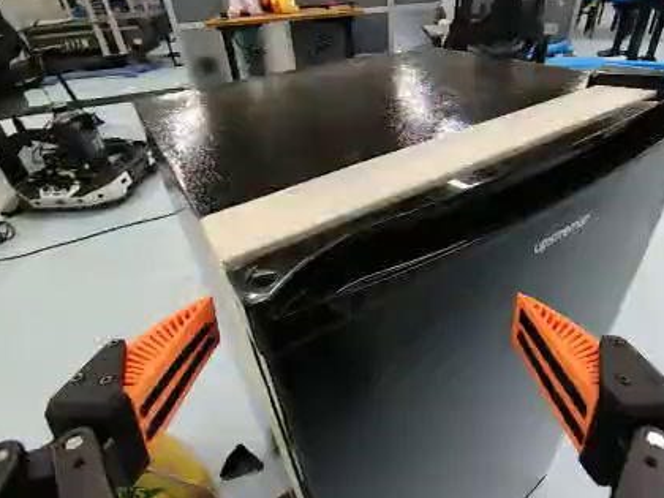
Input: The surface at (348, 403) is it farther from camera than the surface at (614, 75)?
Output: nope
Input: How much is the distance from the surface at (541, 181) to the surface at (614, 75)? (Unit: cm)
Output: approx. 22.9 cm
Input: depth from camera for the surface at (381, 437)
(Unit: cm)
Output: approx. 26.8 cm
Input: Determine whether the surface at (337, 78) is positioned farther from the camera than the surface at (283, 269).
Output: yep
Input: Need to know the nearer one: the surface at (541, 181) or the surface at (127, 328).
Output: the surface at (541, 181)
